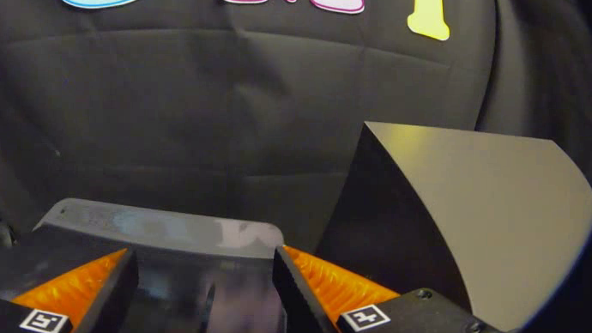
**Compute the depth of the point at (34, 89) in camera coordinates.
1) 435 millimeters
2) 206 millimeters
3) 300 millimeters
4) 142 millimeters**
1)

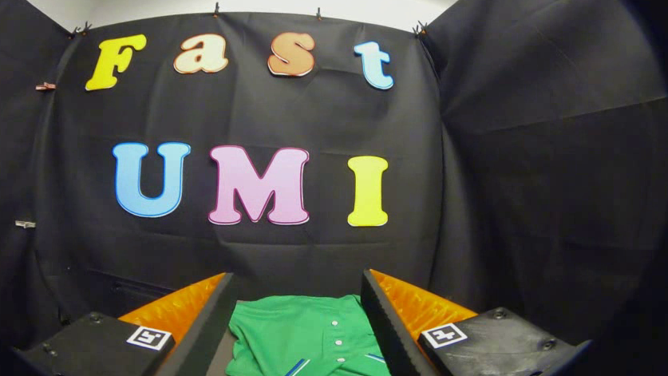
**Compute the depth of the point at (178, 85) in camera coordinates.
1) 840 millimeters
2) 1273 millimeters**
1)

